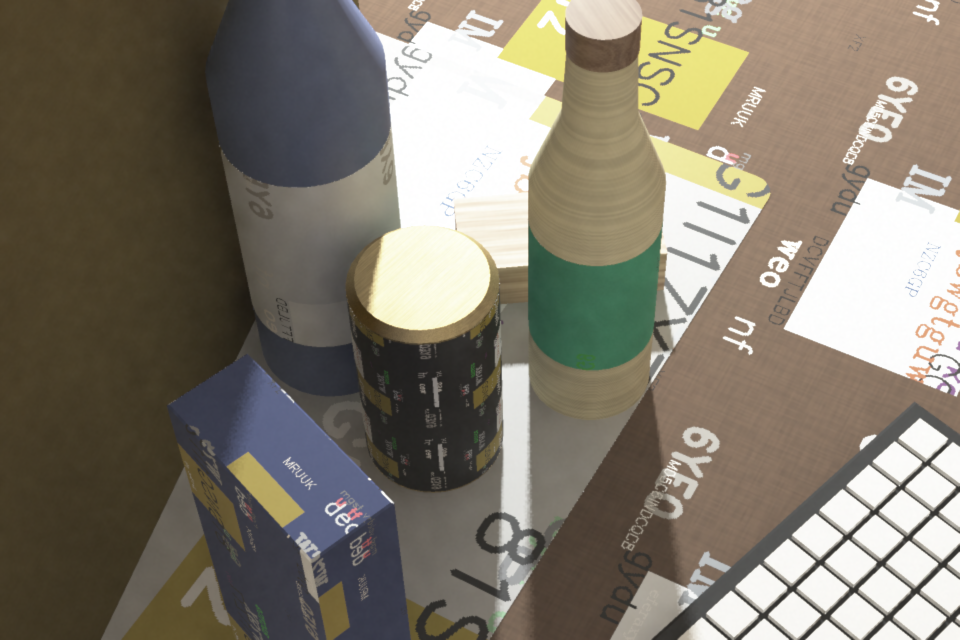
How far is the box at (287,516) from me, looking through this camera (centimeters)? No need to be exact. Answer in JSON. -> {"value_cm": 57}
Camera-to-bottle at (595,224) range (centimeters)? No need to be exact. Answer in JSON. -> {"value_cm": 71}
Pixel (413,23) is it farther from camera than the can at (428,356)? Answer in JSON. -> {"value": true}
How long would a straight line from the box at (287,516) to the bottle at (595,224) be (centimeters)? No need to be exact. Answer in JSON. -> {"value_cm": 20}
